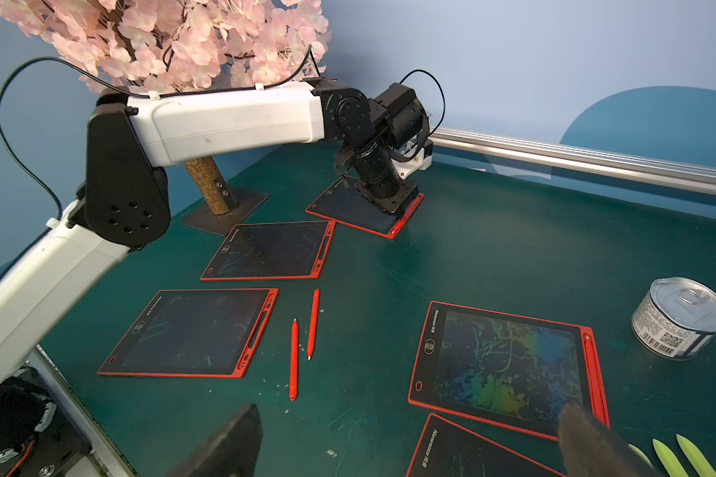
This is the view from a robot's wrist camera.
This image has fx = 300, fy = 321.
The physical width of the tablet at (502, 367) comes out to 147 mm.
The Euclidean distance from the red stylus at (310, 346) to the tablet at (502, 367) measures 269 mm.
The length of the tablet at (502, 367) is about 231 mm.
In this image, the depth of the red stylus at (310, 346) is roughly 438 mm.
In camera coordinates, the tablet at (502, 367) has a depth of 396 mm.
